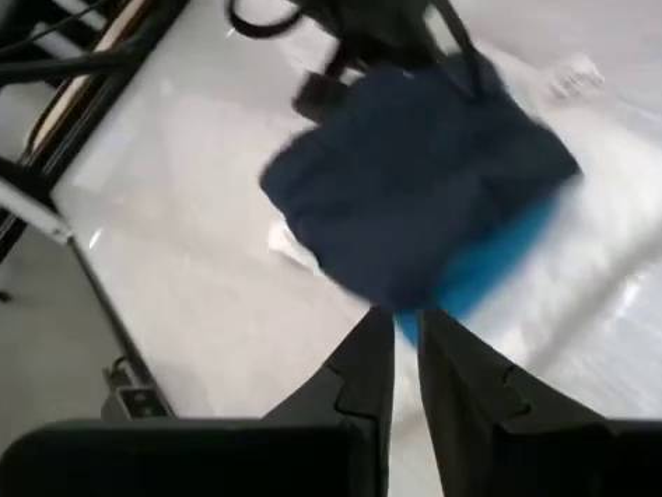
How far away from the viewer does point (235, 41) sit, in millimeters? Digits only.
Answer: 594
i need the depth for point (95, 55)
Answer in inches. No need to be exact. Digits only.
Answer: 26
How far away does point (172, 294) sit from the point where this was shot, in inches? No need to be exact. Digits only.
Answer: 20
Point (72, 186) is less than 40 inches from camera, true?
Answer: yep
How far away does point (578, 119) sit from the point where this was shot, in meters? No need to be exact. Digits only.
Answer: 0.34
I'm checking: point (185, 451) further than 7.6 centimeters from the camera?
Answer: nope
